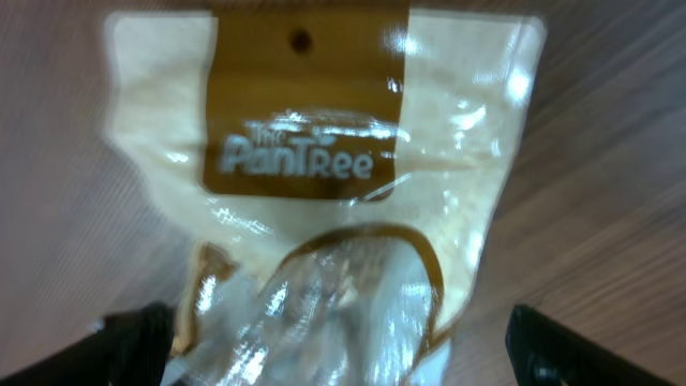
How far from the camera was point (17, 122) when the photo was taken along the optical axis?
7.30 inches

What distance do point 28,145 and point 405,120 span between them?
0.204 m

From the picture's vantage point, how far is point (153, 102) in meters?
0.140

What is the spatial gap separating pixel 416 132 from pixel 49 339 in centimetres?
28.3

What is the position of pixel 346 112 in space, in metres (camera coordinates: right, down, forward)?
(0.003, -0.030, 0.130)

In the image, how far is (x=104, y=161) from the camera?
0.180 metres

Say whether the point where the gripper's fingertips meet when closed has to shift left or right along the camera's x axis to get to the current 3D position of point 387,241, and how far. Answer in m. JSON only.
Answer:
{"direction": "right", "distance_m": 0.020}

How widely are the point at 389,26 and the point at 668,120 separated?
4.02 inches

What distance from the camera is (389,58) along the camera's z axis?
0.127 metres

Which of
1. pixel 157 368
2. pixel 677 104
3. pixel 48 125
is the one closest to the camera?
pixel 157 368

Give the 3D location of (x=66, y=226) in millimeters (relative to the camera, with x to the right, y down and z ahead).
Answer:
(-160, 20, 201)

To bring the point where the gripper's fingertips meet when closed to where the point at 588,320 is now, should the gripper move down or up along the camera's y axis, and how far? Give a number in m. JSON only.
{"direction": "down", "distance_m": 0.020}

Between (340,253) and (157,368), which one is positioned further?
(340,253)

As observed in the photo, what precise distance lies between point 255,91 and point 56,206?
0.505 feet

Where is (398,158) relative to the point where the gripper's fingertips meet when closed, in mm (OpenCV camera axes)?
(23, -48, 40)

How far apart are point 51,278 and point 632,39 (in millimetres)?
317

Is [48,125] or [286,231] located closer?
[286,231]

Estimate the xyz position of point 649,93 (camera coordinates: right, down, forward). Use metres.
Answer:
(0.106, -0.034, 0.118)

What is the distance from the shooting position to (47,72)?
17.1 cm

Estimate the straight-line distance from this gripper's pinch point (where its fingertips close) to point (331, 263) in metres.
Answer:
0.053

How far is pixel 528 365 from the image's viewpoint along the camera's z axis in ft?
0.276

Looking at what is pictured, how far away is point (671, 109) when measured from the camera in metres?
0.118

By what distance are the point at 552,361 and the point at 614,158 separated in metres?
0.090

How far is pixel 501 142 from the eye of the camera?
5.23 inches

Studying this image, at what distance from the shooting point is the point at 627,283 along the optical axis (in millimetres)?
140

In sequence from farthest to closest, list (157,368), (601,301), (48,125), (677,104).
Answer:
1. (48,125)
2. (601,301)
3. (677,104)
4. (157,368)
